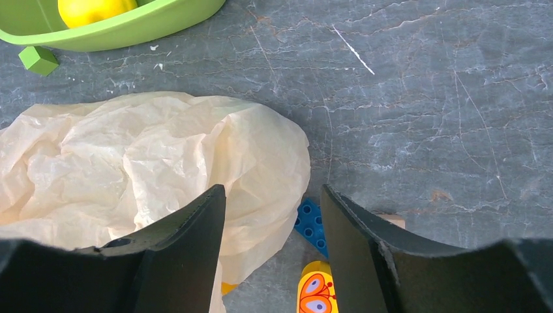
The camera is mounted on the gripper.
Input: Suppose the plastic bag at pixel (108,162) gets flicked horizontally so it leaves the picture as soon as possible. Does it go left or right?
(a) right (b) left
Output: b
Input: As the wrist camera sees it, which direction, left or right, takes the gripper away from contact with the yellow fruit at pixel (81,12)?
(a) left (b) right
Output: b
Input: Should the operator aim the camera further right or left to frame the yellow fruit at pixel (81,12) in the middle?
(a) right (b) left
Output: b
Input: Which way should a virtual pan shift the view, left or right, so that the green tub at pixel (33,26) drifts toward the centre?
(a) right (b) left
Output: b
